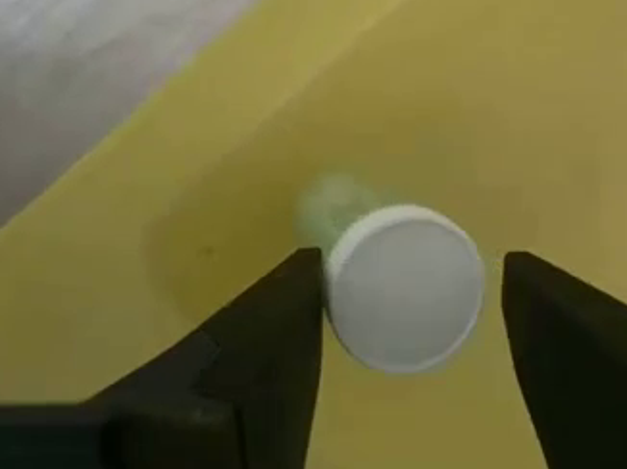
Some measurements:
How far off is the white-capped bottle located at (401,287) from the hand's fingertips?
Estimated at 0.011 m.
